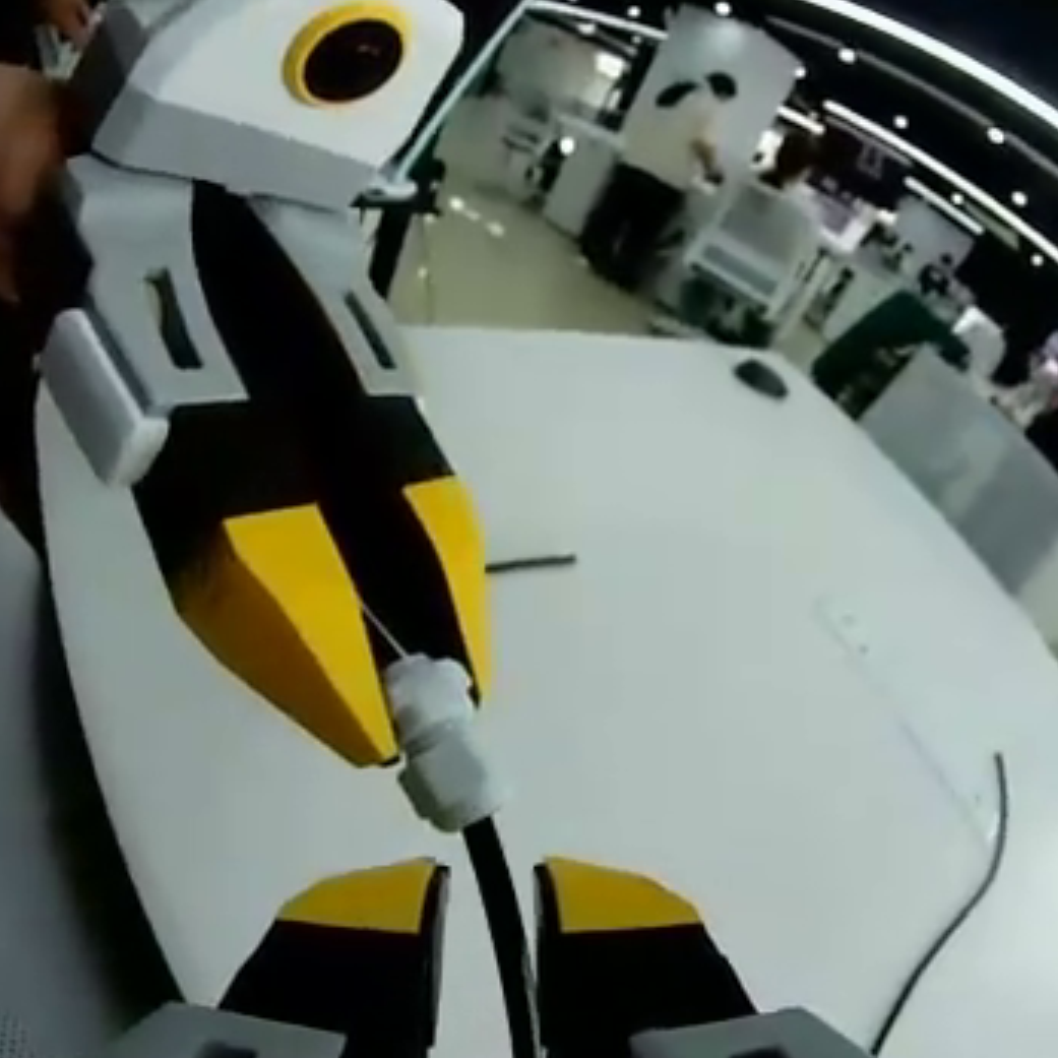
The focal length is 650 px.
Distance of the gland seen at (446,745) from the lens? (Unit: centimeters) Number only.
11.0
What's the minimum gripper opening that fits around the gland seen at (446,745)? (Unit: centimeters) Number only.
1.4
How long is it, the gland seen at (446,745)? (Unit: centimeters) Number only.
3.2
